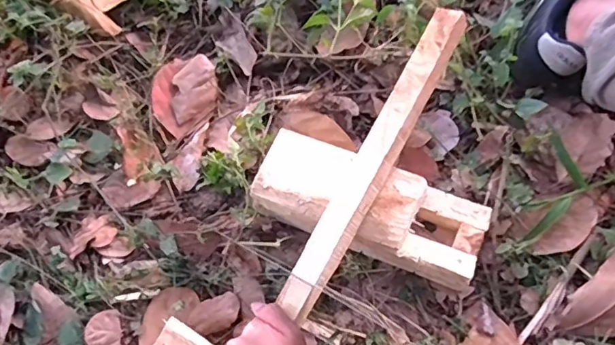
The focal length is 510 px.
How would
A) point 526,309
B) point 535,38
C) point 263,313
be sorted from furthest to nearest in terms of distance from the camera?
1. point 535,38
2. point 526,309
3. point 263,313

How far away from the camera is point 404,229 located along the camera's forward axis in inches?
22.33

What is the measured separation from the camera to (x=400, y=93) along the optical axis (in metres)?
0.57

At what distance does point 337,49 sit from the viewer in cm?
70.2

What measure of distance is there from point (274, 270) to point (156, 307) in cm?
14.3

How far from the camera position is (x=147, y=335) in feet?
1.93

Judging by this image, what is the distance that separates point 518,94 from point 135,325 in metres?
0.56

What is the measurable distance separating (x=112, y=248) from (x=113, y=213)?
45 millimetres

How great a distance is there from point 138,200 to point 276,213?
7.24 inches

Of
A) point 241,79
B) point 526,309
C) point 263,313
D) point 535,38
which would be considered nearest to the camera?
point 263,313

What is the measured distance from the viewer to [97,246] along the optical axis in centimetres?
61.3

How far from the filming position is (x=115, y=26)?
737mm

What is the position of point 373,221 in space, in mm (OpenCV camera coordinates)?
(73, 54, 568)

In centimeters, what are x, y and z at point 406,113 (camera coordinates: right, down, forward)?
(10.8, -6.4, 56.0)

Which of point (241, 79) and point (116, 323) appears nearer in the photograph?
point (116, 323)

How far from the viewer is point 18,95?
0.68m

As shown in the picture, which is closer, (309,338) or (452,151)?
(309,338)

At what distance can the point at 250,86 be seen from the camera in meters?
0.72

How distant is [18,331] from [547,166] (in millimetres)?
653

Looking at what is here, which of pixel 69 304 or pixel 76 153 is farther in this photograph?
pixel 76 153

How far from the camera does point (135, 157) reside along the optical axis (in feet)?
2.17

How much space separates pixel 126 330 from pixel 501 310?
431mm

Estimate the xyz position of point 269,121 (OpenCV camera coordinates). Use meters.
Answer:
(-0.051, -0.069, 0.696)
